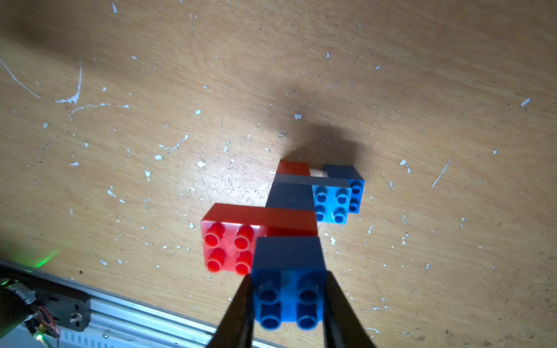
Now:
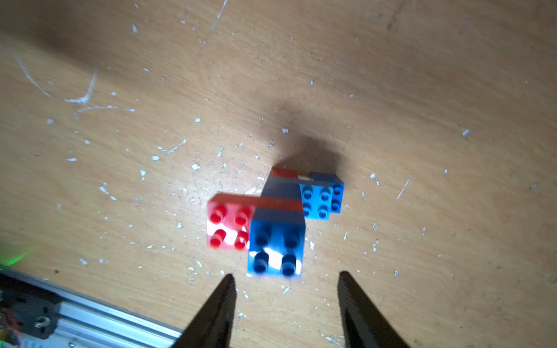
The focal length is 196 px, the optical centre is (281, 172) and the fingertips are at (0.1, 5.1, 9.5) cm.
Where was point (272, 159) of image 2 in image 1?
[284, 150]
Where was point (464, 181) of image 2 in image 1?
[517, 163]
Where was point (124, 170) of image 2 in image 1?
[128, 172]
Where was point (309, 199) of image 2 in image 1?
[324, 201]
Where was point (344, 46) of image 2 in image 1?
[369, 2]
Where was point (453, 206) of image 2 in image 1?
[501, 192]
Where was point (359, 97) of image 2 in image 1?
[388, 69]
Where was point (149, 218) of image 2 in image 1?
[161, 219]
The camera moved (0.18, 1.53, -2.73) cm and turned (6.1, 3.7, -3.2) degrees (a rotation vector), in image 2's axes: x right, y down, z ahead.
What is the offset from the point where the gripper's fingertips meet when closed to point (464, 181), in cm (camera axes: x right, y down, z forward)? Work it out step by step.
Same point in image 1: (517, 163)
Lens distortion: small
Without the rotation = (517, 163) rotated by (-6.1, -3.7, 3.2) degrees = (489, 196)
Disparity in x = 489 - 464 = 25 px
Pixels from centre = 489 - 281 = 208 px
Depth = (focal length * move right - pixels from centre * move ahead) / disparity = (196 * 0.18 - 208 * (-2.73)) / 25 = (35.28 - (-567.84)) / 25 = 603.12 / 25 = 24.1 cm
Right of the camera = (x - centre x) * depth / focal length = (464 - 281) * 24.1 / 196 = 22.5 cm
Down from the camera = (y - centre y) * depth / focal length = (181 - 172) * 24.1 / 196 = 1.1 cm
Offset = (right, down, depth) - fingertips = (22.5, 1.1, 24.1) - (0.1, 5.1, 9.5) = (22.4, -4.0, 14.6) cm
Would closing now pinch that exact spot? no
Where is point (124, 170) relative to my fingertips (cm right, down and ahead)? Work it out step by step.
Same point in image 1: (128, 172)
Lens distortion: small
Without the rotation = (128, 172) rotated by (-6.1, -3.7, 3.2) degrees = (106, 184)
Disparity in x = 106 - 124 = -18 px
Pixels from centre = 106 - 281 = -175 px
Depth = (focal length * move right - pixels from centre * move ahead) / disparity = (196 * 0.18 - (-175) * (-2.73)) / (-18) = (35.28 - 477.75) / (-18) = -442.47 / (-18) = 24.6 cm
Right of the camera = (x - centre x) * depth / focal length = (124 - 281) * 24.6 / 196 = -19.7 cm
Down from the camera = (y - centre y) * depth / focal length = (170 - 172) * 24.6 / 196 = -0.3 cm
Offset = (right, down, depth) - fingertips = (-19.7, -0.3, 24.6) - (0.1, 5.1, 9.5) = (-19.8, -5.4, 15.1) cm
Would closing now pinch that exact spot? no
